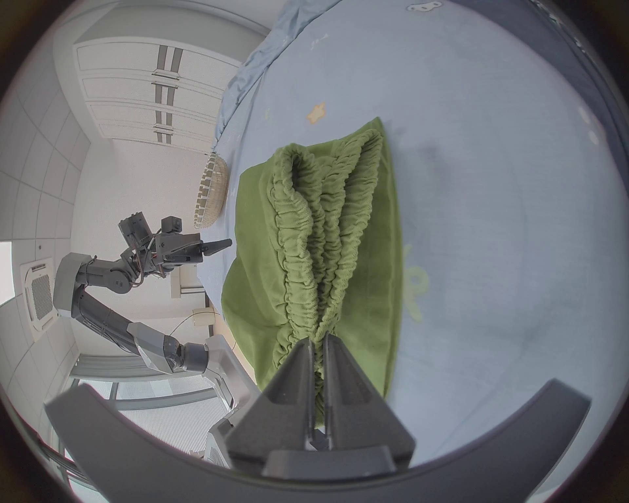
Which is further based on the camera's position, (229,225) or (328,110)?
(229,225)

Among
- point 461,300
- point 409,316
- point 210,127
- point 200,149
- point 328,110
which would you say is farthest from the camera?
point 200,149

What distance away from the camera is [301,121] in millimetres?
216

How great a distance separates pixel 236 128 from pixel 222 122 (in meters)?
0.42

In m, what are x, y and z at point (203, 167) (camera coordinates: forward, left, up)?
(2.118, 1.668, 1.284)

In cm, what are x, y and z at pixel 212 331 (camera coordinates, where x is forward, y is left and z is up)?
(330.6, 230.1, -179.9)

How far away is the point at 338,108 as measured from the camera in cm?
16.3

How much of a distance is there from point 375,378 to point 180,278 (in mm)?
3786

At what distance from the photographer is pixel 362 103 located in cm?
13.9

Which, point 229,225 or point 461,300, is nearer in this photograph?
point 461,300

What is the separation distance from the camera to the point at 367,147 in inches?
4.46

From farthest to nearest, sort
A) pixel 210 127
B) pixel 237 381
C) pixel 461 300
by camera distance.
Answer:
1. pixel 210 127
2. pixel 237 381
3. pixel 461 300

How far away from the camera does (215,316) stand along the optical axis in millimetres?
3110

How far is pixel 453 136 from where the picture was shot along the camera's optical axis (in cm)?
8.3

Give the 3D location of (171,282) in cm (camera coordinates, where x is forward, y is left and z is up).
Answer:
(254.0, 261.6, -54.6)

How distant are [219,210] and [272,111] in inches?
13.00

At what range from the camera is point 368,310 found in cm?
12.6

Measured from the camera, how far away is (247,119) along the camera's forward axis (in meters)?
0.43

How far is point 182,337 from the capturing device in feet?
9.29

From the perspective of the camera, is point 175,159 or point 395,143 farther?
point 175,159

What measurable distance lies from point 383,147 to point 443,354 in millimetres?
160

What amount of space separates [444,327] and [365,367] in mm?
69

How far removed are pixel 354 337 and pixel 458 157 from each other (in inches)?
6.16
